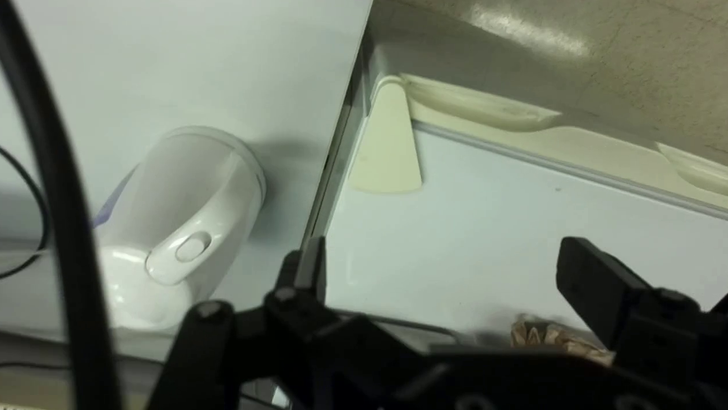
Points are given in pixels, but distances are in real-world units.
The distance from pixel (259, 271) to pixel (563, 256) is 589 millimetres.
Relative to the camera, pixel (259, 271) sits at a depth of 687 millimetres.
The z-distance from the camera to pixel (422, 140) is 414 millimetres.
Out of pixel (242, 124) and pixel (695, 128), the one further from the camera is pixel (695, 128).
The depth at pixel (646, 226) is 464 millimetres.
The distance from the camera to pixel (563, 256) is 158 millimetres.
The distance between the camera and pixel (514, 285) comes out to 520 millimetres.
